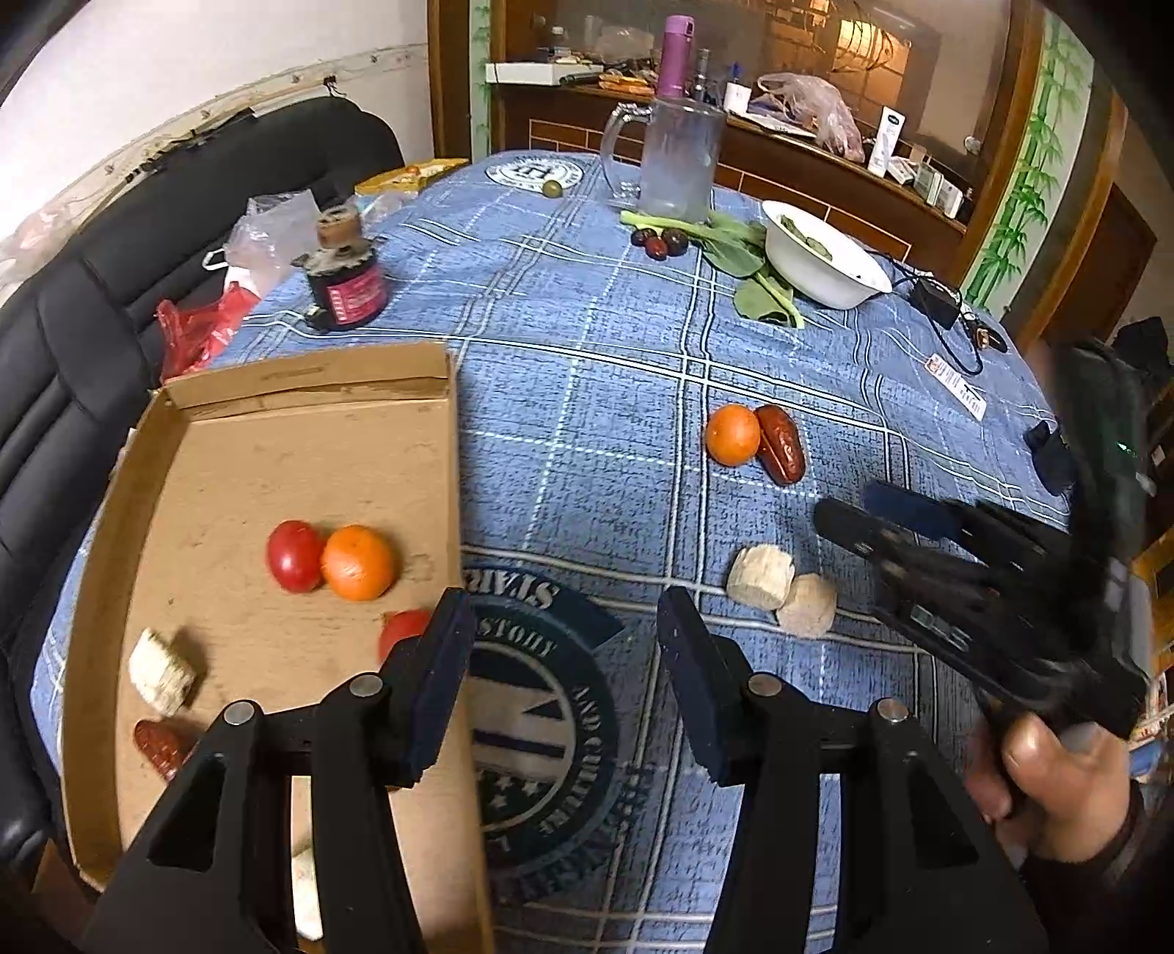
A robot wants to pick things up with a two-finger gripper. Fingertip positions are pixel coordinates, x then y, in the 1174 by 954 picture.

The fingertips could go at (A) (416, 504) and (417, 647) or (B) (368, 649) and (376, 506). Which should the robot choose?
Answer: B

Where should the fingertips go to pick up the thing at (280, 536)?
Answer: [[325, 624], [344, 522]]

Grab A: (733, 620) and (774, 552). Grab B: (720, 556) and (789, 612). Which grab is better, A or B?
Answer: A

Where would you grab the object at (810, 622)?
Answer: [[712, 550], [839, 632]]

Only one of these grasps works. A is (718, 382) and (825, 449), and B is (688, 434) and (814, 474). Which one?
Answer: B

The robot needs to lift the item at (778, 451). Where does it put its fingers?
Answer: [[698, 412], [814, 482]]

